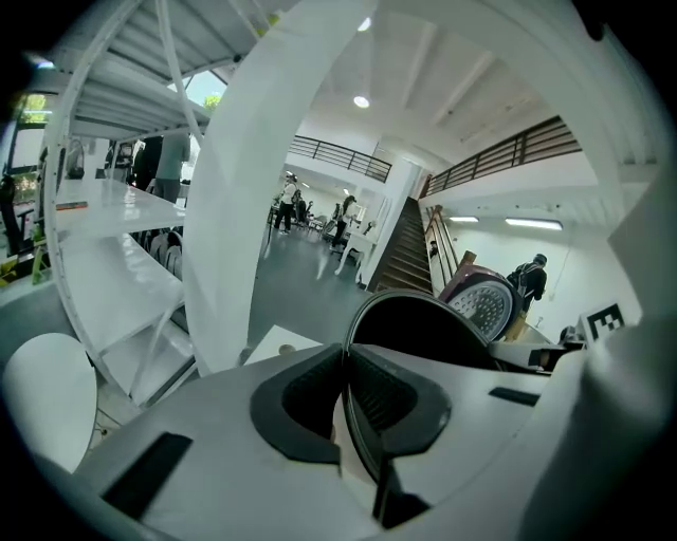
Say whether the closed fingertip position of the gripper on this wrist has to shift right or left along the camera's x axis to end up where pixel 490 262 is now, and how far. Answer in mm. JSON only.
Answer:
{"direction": "right", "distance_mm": 3197}

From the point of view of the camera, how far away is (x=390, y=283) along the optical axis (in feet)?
8.990

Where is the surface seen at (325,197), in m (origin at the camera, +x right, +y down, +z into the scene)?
(-0.665, -2.646, 5.591)

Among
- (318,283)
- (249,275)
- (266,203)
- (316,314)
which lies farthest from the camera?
(318,283)

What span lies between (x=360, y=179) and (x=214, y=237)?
5.762m

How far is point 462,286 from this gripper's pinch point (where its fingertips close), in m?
0.291

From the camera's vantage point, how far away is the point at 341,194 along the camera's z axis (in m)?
5.548

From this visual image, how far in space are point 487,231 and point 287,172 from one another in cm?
643.6

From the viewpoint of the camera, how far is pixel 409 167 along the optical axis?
2.077 m

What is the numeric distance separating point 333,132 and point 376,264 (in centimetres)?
524.0

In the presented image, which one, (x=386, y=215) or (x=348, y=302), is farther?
(x=386, y=215)

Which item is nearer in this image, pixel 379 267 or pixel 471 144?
pixel 379 267

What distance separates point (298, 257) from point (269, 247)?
0.583m

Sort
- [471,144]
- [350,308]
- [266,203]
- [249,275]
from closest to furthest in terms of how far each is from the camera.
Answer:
[266,203] → [249,275] → [350,308] → [471,144]

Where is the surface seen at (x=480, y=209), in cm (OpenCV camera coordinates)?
(323.8, -138.3, 294.0)

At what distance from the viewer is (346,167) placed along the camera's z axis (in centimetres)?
507.7

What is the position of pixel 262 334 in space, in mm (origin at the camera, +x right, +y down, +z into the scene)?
(-653, 540, 1160)

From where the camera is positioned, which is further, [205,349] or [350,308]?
[350,308]

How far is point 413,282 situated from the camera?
2.898 m

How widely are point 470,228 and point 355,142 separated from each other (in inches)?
183.00

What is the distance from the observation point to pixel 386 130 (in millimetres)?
4410

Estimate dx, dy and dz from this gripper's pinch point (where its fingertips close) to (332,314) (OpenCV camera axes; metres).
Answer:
(-0.127, 0.469, 1.643)

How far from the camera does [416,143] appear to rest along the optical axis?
4455mm

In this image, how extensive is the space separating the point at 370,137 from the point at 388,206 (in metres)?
4.079

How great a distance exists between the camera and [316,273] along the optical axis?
2.540 meters

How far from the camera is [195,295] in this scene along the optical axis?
49.2 cm

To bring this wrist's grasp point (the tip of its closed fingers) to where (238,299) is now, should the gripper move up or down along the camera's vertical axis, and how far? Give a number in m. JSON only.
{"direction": "down", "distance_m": 0.089}
